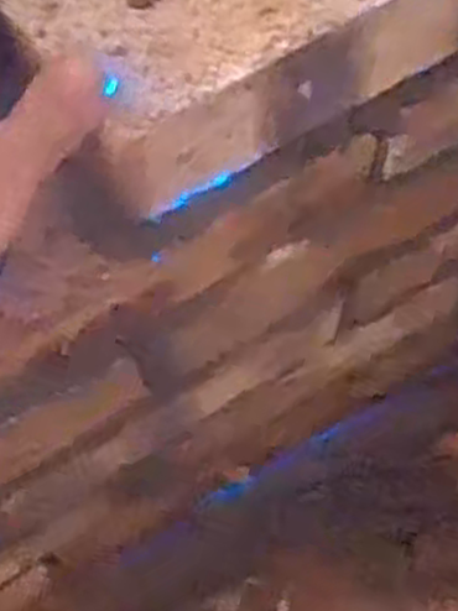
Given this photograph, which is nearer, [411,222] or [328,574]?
[411,222]

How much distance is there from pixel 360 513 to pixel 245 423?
0.131 metres

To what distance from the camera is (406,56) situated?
408mm

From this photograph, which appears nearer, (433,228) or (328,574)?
(433,228)

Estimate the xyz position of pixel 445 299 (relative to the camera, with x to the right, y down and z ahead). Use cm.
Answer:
(14.6, -0.3, 66.3)

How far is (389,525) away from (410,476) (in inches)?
1.60

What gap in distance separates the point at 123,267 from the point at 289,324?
0.535ft

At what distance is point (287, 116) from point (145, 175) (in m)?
0.064

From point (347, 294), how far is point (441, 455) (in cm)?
21.4

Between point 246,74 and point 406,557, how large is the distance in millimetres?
441

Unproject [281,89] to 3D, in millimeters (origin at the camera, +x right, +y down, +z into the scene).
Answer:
(20, -79, 376)

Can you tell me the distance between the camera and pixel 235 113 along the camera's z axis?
0.371 meters

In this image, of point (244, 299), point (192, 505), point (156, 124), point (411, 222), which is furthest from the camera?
point (192, 505)

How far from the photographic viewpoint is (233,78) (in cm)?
35.9

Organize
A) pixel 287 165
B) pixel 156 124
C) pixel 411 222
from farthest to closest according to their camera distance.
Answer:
pixel 411 222, pixel 287 165, pixel 156 124

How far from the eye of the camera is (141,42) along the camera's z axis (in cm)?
36.9

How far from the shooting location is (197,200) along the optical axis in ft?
1.300

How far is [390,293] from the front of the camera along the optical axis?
60.4cm

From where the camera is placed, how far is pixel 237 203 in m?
0.418

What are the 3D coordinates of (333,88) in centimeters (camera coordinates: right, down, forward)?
(4.1, -8.4, 39.4)

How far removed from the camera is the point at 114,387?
1.549 ft

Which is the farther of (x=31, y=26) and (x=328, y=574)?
(x=328, y=574)

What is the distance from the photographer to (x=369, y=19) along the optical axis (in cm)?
37.8
